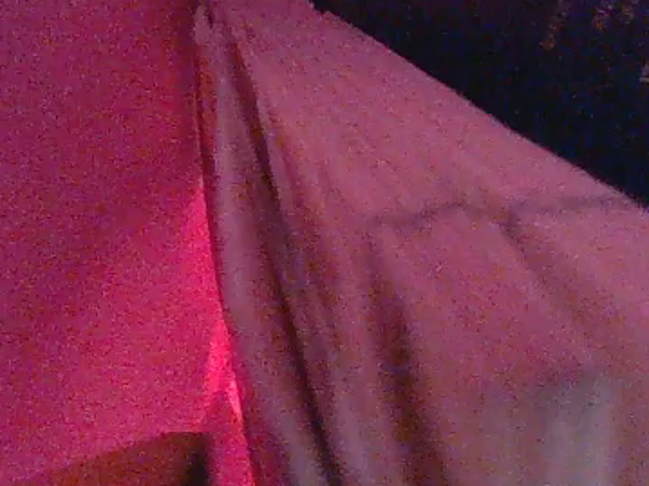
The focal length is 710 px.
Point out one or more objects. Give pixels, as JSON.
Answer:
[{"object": "book", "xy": [470, 378]}]

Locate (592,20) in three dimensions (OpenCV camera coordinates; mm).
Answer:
(26, -22, 69)

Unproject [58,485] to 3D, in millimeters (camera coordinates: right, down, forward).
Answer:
(-28, 26, 76)

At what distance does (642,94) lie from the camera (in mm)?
72

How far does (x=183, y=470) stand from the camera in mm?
83

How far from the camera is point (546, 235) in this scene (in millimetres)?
62

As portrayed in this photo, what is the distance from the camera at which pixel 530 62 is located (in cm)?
7.9

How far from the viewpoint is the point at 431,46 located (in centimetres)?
9.1

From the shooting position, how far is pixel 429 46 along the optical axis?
9.1cm

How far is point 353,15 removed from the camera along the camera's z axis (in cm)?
10.3

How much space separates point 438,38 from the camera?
0.293ft
